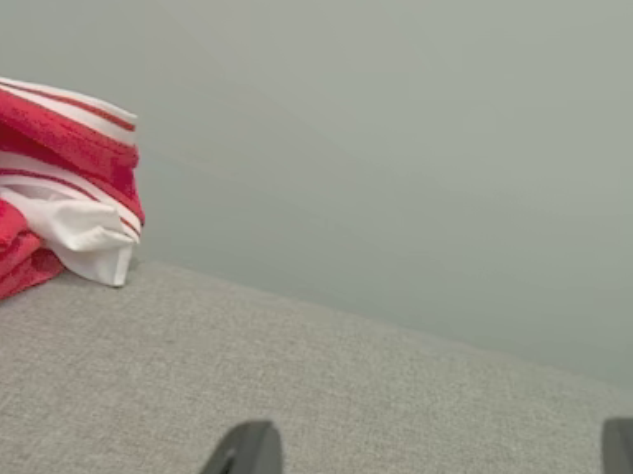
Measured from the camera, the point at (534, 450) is 33 centimeters away.
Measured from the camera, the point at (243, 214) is 69 centimeters away.
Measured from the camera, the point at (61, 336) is 34 centimeters away.
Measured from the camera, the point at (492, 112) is 63 centimeters away.
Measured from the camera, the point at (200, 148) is 67 centimeters away.
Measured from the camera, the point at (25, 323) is 34 centimeters away.
